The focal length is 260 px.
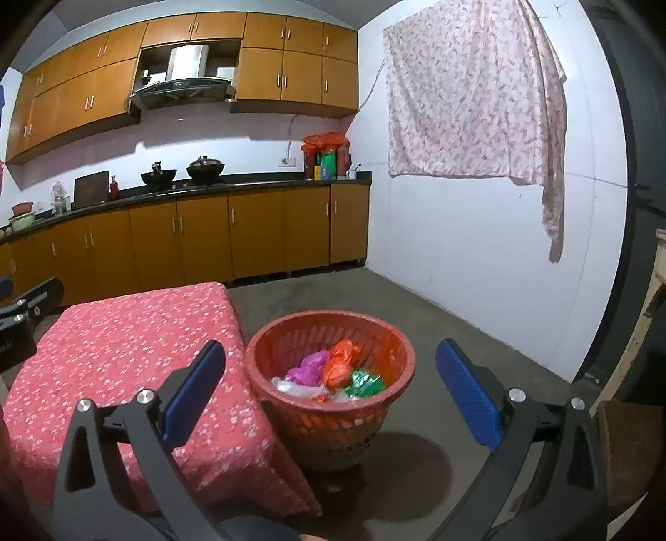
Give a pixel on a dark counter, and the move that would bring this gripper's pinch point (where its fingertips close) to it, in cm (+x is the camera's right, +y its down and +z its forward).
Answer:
(217, 189), offset (-80.1, -61.1, 146.1)

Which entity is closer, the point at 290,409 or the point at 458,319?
the point at 290,409

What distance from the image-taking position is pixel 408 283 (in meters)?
1.876

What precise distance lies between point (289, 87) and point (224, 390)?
2218 mm

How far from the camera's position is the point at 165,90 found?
1231 millimetres

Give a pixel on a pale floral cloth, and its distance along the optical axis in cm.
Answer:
(470, 96), 103.2 cm

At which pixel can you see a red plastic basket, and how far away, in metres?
(291, 333), 0.505 metres

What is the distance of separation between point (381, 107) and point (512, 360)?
2.028 meters

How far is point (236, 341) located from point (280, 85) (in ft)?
6.870

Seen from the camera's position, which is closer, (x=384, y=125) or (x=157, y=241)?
(x=157, y=241)

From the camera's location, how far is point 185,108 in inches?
65.57

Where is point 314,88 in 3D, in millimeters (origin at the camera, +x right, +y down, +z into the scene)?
(-155, -1597, 1792)

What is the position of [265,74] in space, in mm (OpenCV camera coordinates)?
(-545, -1619, 1578)

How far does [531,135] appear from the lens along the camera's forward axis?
2.643ft

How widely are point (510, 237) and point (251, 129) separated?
2.236 metres

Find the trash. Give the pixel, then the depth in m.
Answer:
(333, 373), 0.448 m

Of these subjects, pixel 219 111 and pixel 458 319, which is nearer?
pixel 458 319

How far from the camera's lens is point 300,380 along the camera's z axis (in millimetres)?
459

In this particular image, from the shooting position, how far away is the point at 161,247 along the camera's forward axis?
1.520 metres

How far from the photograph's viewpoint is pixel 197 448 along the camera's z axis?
210 millimetres

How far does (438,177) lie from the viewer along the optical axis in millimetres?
1434
